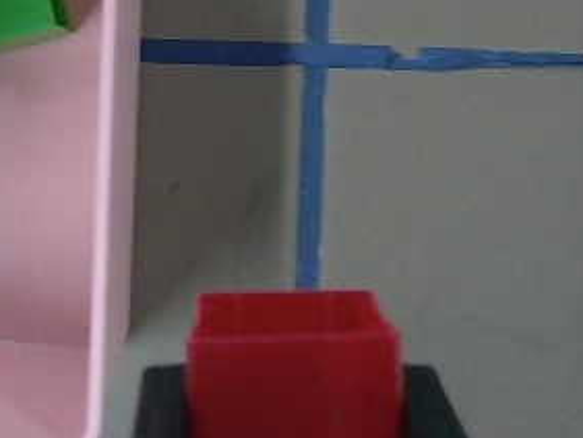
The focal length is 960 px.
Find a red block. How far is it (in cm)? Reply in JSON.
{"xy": [292, 377], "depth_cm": 13.9}
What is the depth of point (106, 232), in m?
0.29
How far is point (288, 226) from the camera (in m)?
0.39
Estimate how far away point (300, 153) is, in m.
0.39
